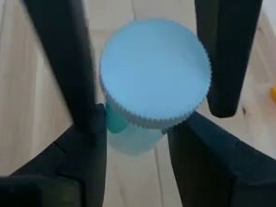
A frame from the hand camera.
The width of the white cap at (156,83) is 27 millimetres.
